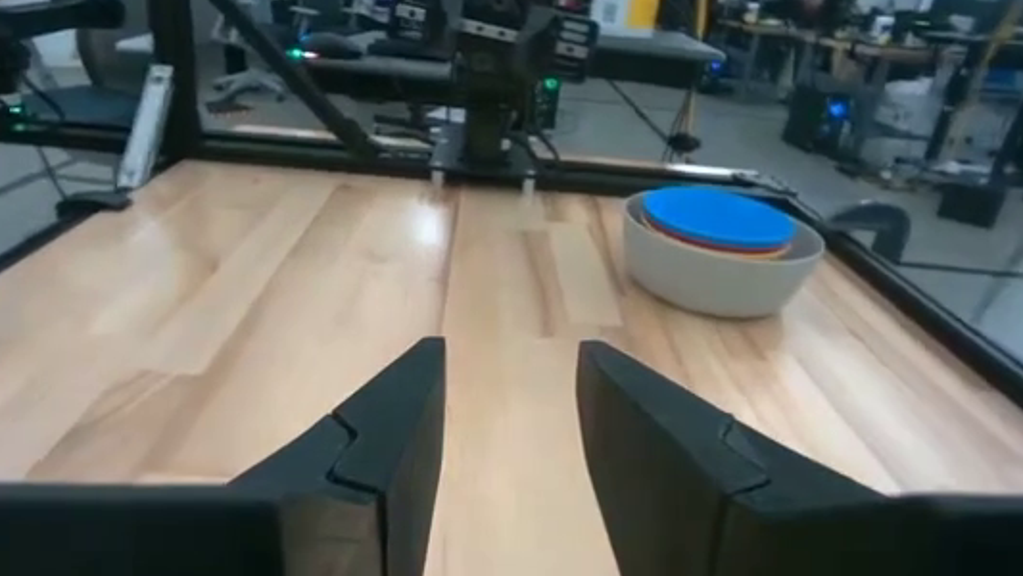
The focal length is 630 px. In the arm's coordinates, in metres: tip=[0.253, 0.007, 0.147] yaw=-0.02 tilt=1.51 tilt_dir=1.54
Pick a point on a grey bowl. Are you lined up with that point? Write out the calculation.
Grey bowl: at (724, 275)
Where the gripper would land, going straight down: below the picture
Offset right in the picture ≈ 0.195 m
Offset up in the picture ≈ 0.329 m
Picture right, in the arm's axes = (cos(yaw), sin(yaw)) = (cos(-0.02), sin(-0.02)) = (1.000, -0.020)
Picture up, in the arm's axes = (-sin(yaw), cos(yaw)) = (0.020, 1.000)
Move = offset right * picture right + offset up * picture up = 0.195 * (1.000, -0.020) + 0.329 * (0.020, 1.000) = (0.202, 0.325) m
Goal = tip + move = (0.253, 0.007) + (0.202, 0.325) = (0.455, 0.332) m
Length of the move = sqrt(0.202^2 + 0.325^2) = 0.383 m
Lined up (within 0.02 m)? 0.383 >= 0.02, so no
